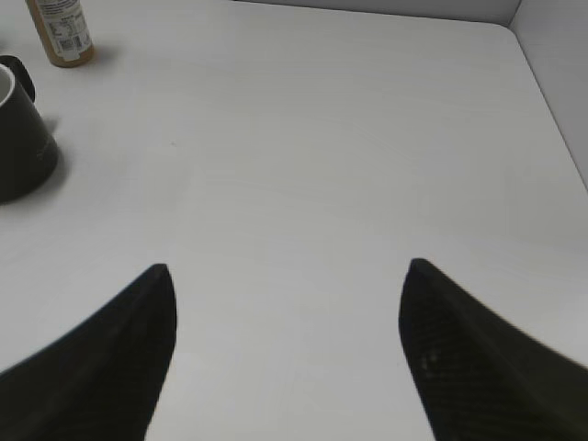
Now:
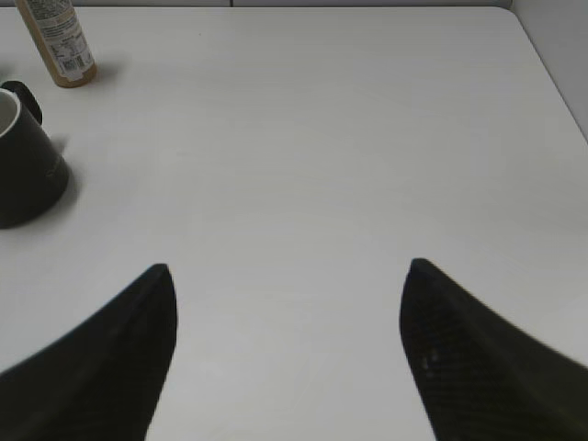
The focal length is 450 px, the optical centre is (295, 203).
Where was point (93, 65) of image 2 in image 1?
[90, 47]
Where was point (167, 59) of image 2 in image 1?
[167, 47]
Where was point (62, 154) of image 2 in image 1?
[53, 135]
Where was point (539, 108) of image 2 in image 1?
[533, 129]
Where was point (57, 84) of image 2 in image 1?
[52, 63]
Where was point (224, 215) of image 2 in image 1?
[214, 210]
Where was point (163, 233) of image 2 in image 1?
[152, 224]
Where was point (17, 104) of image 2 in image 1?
[12, 80]
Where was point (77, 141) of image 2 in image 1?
[69, 123]
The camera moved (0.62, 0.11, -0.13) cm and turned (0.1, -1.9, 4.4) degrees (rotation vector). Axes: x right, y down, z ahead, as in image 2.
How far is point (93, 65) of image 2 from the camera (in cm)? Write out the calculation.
In image 1: (90, 47)
Lens distortion: small
Without the rotation = (90, 47) rotated by (-0.1, 1.9, -4.4) degrees = (97, 66)
Shift in x = 97 − 93 = 4 px, too small to triangulate
Estimated depth ≈ 52.3 cm
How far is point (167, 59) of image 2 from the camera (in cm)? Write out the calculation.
In image 1: (167, 47)
Lens distortion: small
Without the rotation = (167, 47) rotated by (-0.1, 1.9, -4.4) degrees = (172, 59)
Shift in x = 172 − 167 = 5 px, too small to triangulate
Estimated depth ≈ 55.3 cm
